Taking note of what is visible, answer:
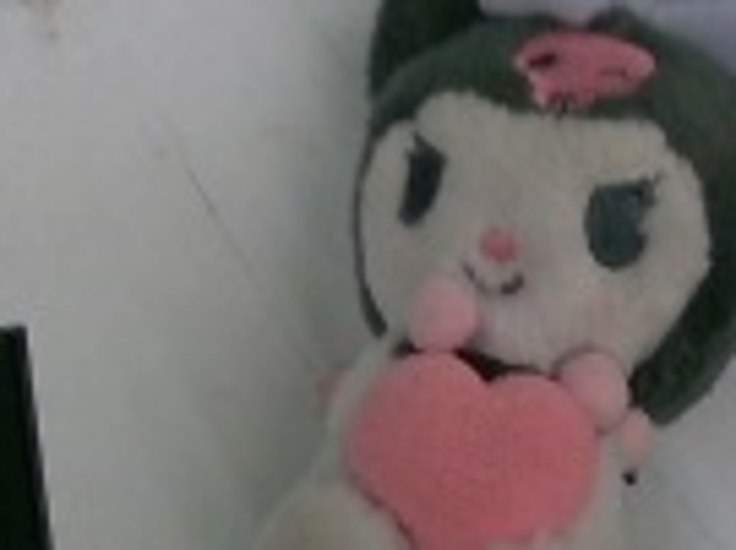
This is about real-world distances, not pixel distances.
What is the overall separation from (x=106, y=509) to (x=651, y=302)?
0.095 meters

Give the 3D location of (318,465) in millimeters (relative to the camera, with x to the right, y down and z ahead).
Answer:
(-6, 24, 148)

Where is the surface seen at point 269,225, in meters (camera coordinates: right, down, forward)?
(-0.017, -0.008, 0.208)

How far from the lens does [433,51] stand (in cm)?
17.3

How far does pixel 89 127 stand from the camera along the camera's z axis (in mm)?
217

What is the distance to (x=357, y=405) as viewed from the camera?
147 millimetres

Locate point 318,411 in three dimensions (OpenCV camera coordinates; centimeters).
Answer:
(-0.8, 2.2, 19.4)

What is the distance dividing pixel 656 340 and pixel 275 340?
7.2 cm

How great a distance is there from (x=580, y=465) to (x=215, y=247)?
0.294 feet

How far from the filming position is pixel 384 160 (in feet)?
0.547

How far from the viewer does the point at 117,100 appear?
0.717ft

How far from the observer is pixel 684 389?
15.8 cm

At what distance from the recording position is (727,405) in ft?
0.632

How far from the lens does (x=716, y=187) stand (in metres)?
0.153

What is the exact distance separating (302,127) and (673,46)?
7.4cm

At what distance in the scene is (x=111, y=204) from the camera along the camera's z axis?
21.1 cm
